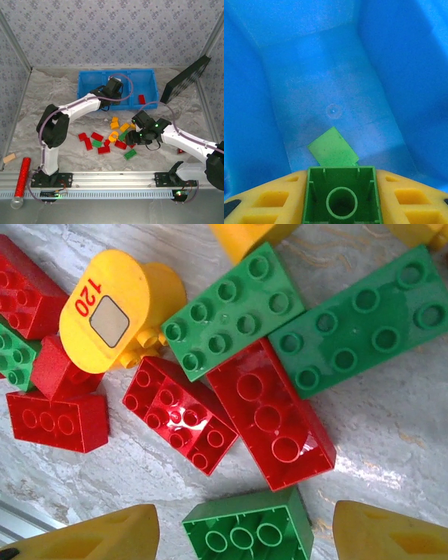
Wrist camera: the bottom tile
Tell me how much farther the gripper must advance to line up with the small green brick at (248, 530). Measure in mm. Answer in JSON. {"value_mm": 40}
